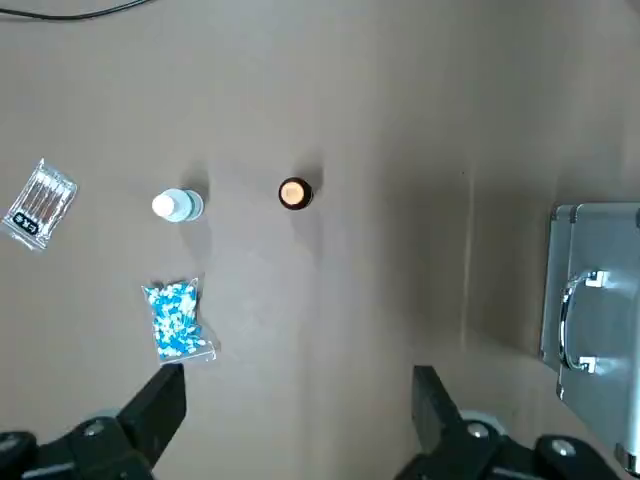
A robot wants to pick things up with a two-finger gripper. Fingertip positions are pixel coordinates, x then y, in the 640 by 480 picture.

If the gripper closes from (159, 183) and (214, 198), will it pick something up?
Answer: No

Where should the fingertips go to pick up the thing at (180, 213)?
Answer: [[176, 182], [177, 228]]

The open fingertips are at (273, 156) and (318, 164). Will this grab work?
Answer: No

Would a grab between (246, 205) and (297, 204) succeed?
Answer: No

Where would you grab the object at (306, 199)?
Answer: [[287, 215], [304, 172]]

